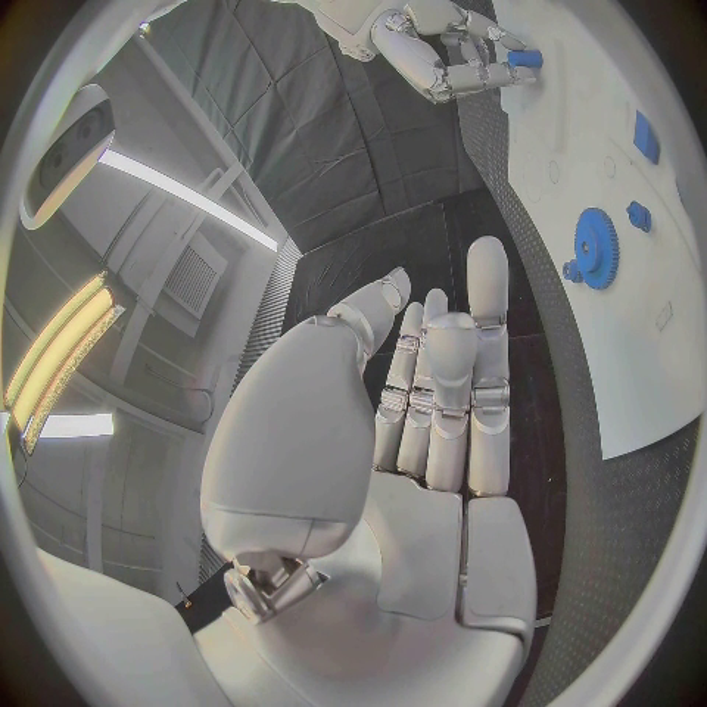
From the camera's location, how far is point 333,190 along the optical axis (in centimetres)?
104.5

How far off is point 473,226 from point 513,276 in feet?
0.939

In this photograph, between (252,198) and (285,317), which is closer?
(285,317)

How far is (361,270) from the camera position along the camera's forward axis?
1.068m

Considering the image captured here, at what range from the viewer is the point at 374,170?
0.921m

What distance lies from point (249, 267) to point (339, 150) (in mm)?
1436

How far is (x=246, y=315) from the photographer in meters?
1.694

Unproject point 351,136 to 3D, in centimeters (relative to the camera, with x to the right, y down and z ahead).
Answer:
(-2.9, -90.0, 79.3)

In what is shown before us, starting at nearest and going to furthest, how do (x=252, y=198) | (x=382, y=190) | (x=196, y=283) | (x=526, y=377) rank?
(x=526, y=377) < (x=382, y=190) < (x=196, y=283) < (x=252, y=198)

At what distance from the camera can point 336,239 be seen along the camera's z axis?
1.309 metres

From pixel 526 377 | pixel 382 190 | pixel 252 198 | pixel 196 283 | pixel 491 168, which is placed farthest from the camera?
pixel 252 198

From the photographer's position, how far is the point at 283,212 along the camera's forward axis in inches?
46.90

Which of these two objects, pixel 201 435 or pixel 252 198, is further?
pixel 252 198

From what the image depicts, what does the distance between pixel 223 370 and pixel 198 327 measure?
1.361ft

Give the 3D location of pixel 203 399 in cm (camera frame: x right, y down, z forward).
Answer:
(-125.5, 29.6, 134.3)

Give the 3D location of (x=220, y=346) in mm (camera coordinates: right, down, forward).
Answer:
(-1196, -57, 1509)

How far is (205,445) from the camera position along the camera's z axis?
1.258 metres

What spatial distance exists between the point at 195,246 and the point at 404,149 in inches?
73.55

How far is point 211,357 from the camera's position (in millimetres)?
1453

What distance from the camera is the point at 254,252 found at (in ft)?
6.301

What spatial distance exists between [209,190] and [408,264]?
79.85 inches

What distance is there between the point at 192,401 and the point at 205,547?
0.914 meters

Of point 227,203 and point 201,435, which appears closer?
point 201,435
